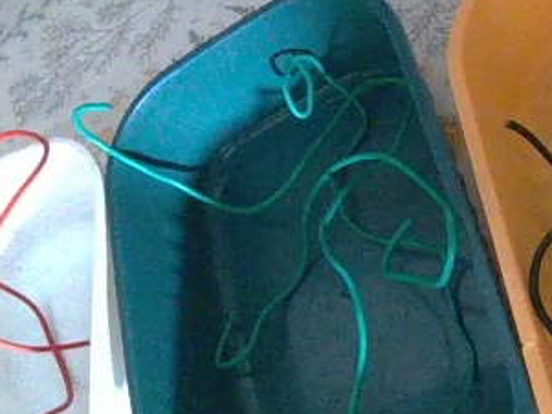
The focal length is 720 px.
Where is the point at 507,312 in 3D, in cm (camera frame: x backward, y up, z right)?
(-23.1, -3.5, 7.7)

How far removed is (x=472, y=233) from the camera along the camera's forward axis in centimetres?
24.5

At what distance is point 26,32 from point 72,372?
0.892 feet

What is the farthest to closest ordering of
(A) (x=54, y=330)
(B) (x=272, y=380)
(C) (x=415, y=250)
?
(A) (x=54, y=330) → (B) (x=272, y=380) → (C) (x=415, y=250)

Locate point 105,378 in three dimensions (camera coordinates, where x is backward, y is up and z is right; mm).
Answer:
(-329, -76, -75)

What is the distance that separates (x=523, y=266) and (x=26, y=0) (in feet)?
1.543

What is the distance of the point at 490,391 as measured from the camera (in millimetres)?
284

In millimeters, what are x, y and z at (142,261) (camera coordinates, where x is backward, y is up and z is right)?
(-350, -26, -62)

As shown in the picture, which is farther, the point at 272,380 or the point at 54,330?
the point at 54,330

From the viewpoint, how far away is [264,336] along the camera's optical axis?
35.7 cm

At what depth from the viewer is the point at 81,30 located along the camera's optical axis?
0.527 metres

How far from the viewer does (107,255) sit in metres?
0.350

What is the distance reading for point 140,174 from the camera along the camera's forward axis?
37.2cm

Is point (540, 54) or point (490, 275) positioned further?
point (540, 54)

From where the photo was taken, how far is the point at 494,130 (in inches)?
10.71

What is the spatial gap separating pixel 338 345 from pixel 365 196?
0.239ft

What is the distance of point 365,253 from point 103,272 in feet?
0.402

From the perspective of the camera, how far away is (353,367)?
12.80 inches

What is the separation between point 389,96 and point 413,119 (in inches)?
0.81

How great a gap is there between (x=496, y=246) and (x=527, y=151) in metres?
0.079

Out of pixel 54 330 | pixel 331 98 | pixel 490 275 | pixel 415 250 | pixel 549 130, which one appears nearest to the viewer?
pixel 490 275

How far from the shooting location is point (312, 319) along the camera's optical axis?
0.345m

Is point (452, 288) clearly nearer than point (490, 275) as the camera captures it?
No
